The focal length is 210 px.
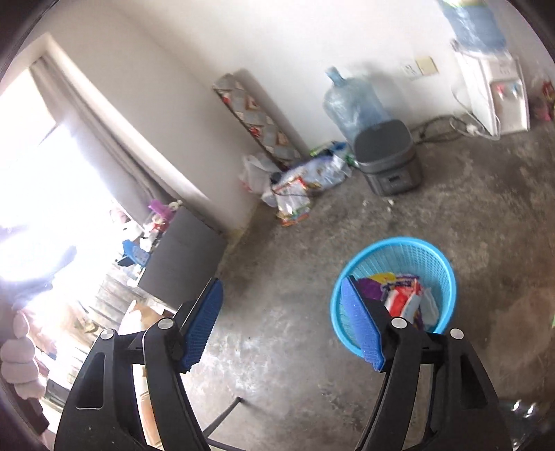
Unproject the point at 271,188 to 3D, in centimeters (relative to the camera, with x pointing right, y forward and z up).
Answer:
(-6.5, 122.6, 23.2)

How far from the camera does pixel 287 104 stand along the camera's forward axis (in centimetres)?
116.4

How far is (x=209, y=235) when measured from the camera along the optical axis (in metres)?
1.30

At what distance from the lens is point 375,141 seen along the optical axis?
726 millimetres

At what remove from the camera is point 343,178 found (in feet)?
3.40

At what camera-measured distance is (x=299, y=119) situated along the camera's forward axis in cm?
122.6

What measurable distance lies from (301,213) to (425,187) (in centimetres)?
61.5

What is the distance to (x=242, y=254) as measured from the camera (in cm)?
120.5

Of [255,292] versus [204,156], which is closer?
[255,292]

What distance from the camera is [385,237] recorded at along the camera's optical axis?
0.69m

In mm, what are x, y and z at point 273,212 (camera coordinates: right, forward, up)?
(-57, 1273, 96)

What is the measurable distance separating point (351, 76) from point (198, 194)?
1.11m

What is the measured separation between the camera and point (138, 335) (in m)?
0.07

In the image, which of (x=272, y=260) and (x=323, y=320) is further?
(x=272, y=260)

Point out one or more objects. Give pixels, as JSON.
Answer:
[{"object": "purple packet", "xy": [369, 288]}, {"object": "red-and-white wrapper", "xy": [398, 298]}]

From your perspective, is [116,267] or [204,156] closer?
[204,156]

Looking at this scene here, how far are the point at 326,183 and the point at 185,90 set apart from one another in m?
1.12

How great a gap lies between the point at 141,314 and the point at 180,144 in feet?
3.31
